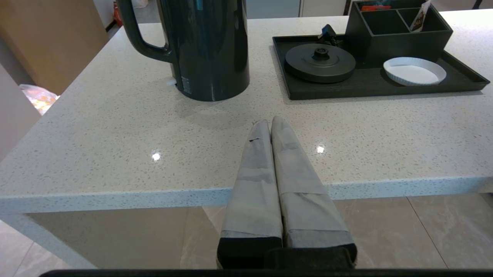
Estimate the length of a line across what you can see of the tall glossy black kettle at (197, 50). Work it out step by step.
Physical span: about 16.8 cm
Opposite edges: (137, 50), (247, 50)
Apparent span = 247 - 137 = 110 px
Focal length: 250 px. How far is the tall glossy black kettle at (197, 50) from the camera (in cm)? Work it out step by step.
Depth = focal length * physical span / apparent span = 250 * 16.8 / 110 = 38.2 cm
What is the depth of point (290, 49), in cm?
53.3
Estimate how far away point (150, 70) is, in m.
0.528
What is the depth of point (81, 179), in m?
0.329
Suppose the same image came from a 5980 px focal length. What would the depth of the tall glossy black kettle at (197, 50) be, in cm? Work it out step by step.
Depth = focal length * physical span / apparent span = 5980 * 16.8 / 110 = 913.3 cm
